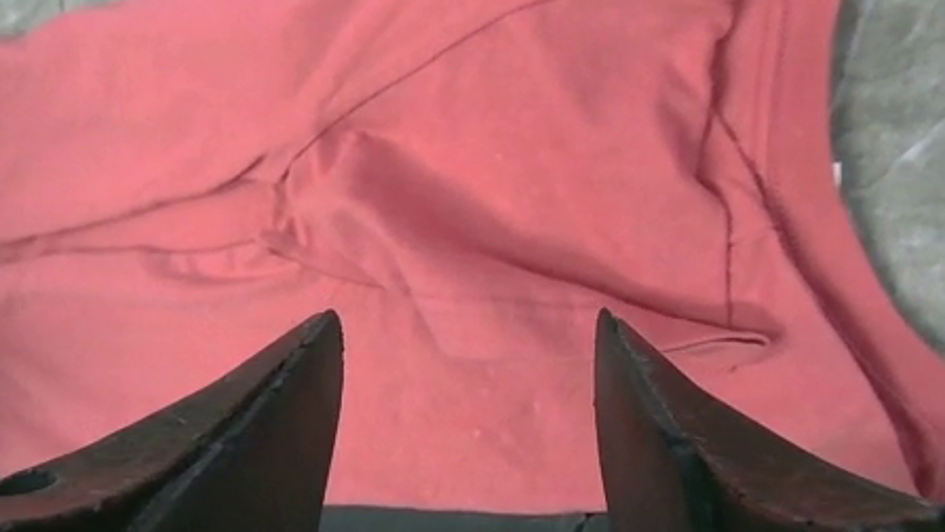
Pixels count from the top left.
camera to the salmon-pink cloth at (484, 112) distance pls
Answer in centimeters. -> 33.5 cm
